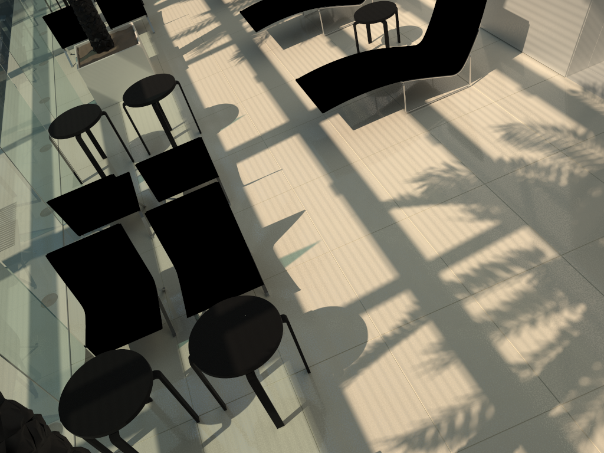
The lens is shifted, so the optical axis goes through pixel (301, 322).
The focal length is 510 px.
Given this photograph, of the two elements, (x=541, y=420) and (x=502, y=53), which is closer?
(x=541, y=420)

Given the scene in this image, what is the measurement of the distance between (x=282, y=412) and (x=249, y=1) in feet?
27.6

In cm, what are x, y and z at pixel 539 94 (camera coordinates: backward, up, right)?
(-564, 250, 260)

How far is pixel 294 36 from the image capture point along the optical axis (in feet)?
26.1

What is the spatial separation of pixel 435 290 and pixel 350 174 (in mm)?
1893

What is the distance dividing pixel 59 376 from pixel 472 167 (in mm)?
4293

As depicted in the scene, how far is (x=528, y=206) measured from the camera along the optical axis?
4677 mm

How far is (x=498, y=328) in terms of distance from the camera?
3992mm

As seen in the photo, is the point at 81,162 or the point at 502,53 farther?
the point at 81,162

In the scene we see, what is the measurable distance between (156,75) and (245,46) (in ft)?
7.71

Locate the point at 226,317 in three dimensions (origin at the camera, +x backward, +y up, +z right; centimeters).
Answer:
(-367, 3, -54)

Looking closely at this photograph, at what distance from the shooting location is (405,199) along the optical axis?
5.12 meters

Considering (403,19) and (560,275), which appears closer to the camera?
(560,275)

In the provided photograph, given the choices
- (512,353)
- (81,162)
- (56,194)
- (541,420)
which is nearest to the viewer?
(541,420)

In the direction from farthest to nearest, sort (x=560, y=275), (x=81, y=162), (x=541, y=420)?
(x=81, y=162) → (x=560, y=275) → (x=541, y=420)

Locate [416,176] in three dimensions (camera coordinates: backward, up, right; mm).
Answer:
(-5294, 1504, 1181)

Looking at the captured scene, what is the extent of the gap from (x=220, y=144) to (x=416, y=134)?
246cm

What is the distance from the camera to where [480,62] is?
6294 millimetres

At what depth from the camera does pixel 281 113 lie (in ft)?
21.9

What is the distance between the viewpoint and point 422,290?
4.38m

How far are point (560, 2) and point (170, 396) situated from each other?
5.71 m

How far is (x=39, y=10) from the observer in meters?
9.35

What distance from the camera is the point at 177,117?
7.28 metres
